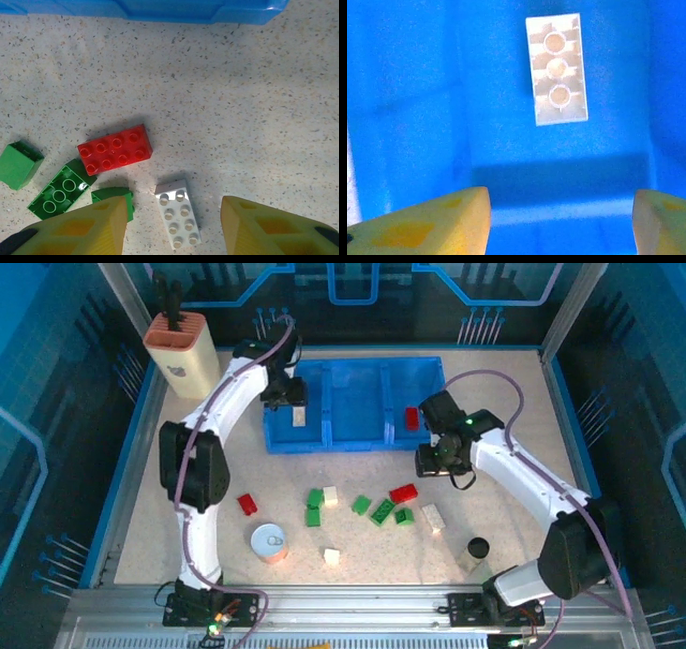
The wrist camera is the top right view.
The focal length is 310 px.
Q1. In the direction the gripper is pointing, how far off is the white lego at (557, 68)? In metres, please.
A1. Looking down the gripper's axis, the fingertips are behind the white lego at (557, 68) by 0.106 m.

